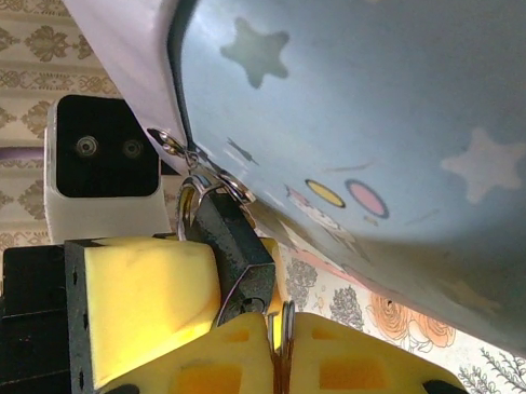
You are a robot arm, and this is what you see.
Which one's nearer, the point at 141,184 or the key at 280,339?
the key at 280,339

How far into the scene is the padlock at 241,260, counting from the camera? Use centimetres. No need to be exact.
9 cm

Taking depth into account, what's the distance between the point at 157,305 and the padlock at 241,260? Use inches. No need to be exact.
1 in

